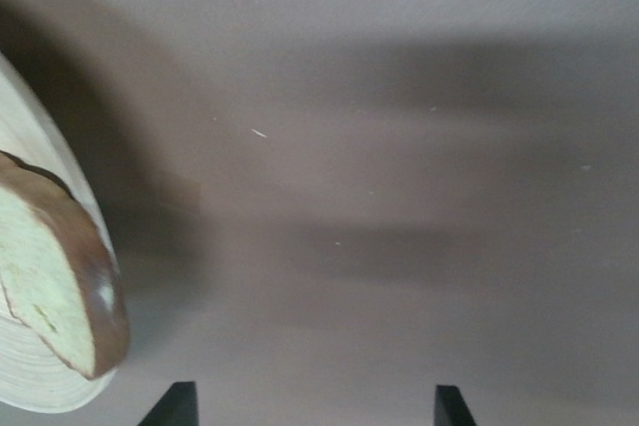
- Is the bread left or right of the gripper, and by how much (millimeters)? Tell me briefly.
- Approximately 153 mm left.
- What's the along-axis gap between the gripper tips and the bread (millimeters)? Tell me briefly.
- Approximately 96 mm.
